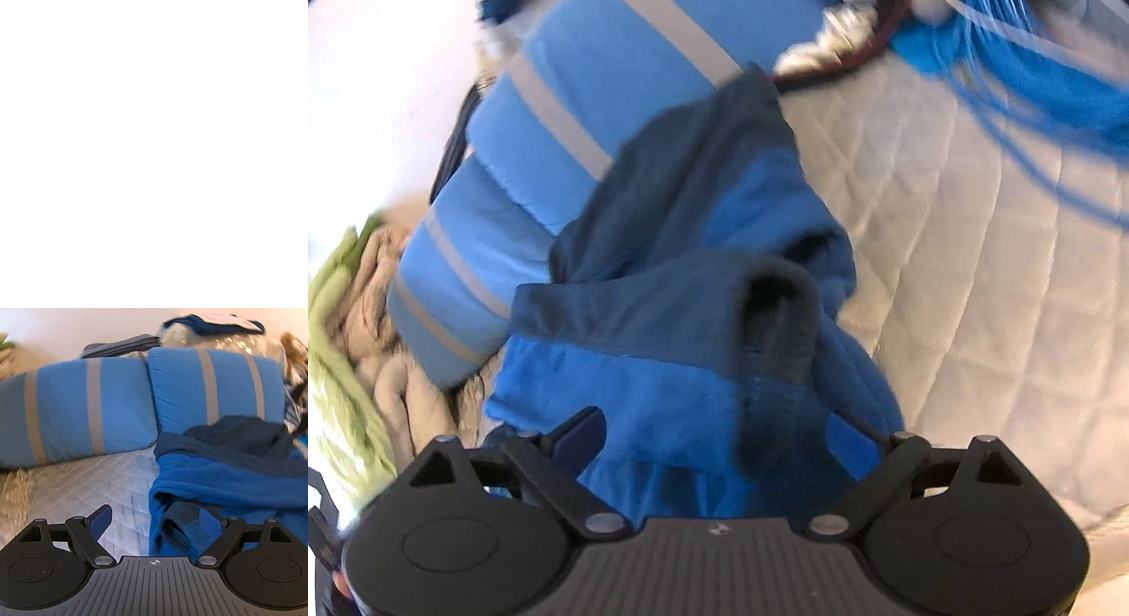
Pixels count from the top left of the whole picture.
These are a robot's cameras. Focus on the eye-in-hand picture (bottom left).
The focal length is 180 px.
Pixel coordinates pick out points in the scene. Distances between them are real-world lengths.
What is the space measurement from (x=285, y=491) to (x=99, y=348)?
748mm

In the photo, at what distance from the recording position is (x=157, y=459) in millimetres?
422

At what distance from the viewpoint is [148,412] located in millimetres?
563

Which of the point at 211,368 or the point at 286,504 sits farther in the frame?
the point at 211,368

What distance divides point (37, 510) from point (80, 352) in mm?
780

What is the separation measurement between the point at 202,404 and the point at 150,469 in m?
0.30

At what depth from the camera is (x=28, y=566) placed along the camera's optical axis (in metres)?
0.05

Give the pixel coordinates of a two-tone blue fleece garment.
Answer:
[239,478]

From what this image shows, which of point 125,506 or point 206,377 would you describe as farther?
point 206,377

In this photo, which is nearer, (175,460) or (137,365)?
(175,460)

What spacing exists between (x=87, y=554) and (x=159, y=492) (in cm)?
25.8

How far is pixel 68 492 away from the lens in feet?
1.39

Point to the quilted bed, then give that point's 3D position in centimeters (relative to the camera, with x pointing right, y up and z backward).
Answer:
(89, 478), at (-18.1, -4.6, -47.4)

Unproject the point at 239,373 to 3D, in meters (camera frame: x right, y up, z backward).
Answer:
(0.322, 0.340, -0.556)

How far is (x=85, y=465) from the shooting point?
52.5cm

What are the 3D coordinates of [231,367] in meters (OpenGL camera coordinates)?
(0.291, 0.358, -0.551)

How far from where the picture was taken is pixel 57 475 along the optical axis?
1.595 feet

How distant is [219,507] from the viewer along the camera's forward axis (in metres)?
0.30

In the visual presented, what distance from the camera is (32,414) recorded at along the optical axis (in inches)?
17.84
